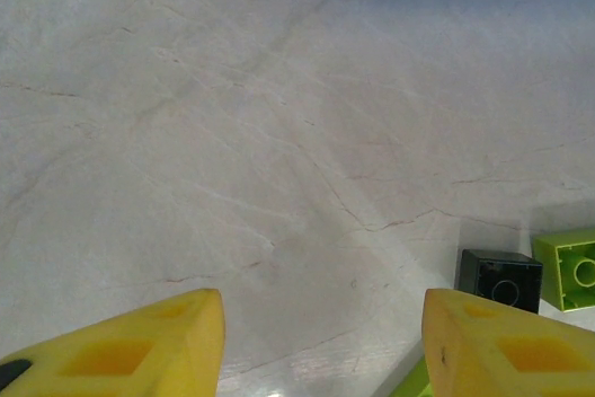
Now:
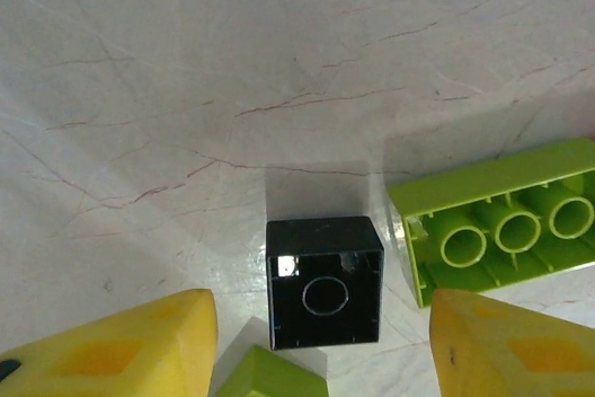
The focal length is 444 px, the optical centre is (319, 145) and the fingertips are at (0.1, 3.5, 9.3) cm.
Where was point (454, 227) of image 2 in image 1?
[582, 259]
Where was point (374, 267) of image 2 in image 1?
[537, 277]
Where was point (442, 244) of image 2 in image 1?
[574, 269]
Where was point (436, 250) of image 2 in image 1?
[571, 273]
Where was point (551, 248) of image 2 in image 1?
out of view
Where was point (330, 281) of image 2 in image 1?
[509, 284]
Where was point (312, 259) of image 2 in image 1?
[502, 267]
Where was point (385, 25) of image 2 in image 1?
[536, 143]
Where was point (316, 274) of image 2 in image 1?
[502, 278]
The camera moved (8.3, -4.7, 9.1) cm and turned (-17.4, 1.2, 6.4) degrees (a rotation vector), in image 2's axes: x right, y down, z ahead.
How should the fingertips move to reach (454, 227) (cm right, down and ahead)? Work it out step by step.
In image 1: (582, 259)
Lens distortion: small
With the camera's turn undone = (582, 259) rotated by (17.4, -1.2, -6.4) degrees = (568, 93)
Parallax in y = 93 - 227 = -134 px
Pixels from centre = 93 - 145 = -52 px
Depth = (focal length * move down - pixels from centre * move ahead) / parallax = (444 * (-4.7) - (-52) * 9.1) / (-134) = (-2086.8 - (-473.2)) / (-134) = -1613.6 / (-134) = 12.0 cm
Right of the camera = (x - centre x) * depth / focal length = (454 - 319) * 12.0 / 444 = 3.6 cm
Down from the camera = (y - centre y) * depth / focal length = (227 - 145) * 12.0 / 444 = 2.2 cm
From the fingertips = (right, down, depth) - fingertips = (3.6, 2.2, 12.0) - (0.1, 3.5, 9.3) = (3.5, -1.3, 2.7) cm
Is that point where the fingertips would close? no
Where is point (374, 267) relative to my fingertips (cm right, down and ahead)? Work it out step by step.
In image 1: (537, 277)
Lens distortion: small
With the camera's turn undone = (537, 277) rotated by (17.4, -1.2, -6.4) degrees = (524, 115)
Parallax in y = 115 - 267 = -152 px
Pixels from centre = 115 - 145 = -30 px
Depth = (focal length * move down - pixels from centre * move ahead) / parallax = (444 * (-4.7) - (-30) * 9.1) / (-152) = (-2086.8 - (-273)) / (-152) = -1813.8 / (-152) = 11.9 cm
Right of the camera = (x - centre x) * depth / focal length = (374 - 319) * 11.9 / 444 = 1.5 cm
Down from the camera = (y - centre y) * depth / focal length = (267 - 145) * 11.9 / 444 = 3.3 cm
From the fingertips = (right, down, depth) - fingertips = (1.5, 3.3, 11.9) - (0.1, 3.5, 9.3) = (1.4, -0.2, 2.6) cm
Is that point where the fingertips would close? no
